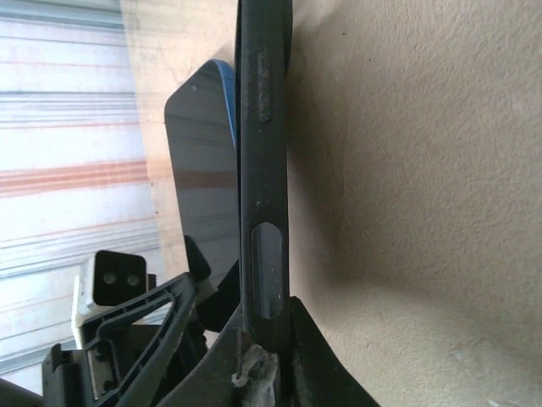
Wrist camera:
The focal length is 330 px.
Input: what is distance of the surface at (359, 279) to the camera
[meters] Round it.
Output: approximately 0.11m
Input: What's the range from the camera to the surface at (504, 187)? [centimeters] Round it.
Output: approximately 7cm
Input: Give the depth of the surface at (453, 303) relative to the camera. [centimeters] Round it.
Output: approximately 8cm
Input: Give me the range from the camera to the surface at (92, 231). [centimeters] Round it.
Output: approximately 47cm
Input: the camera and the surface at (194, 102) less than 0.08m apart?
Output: nope
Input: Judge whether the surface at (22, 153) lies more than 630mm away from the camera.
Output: nope
